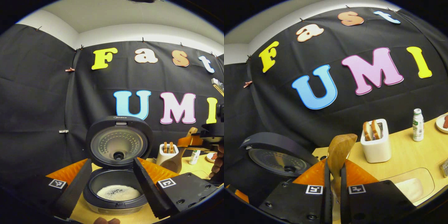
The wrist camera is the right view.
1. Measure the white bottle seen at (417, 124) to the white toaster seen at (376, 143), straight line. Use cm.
26.1 centimeters
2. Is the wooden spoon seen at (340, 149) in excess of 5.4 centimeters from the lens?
yep
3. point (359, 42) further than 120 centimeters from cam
nope
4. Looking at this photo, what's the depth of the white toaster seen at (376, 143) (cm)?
37.4 centimeters
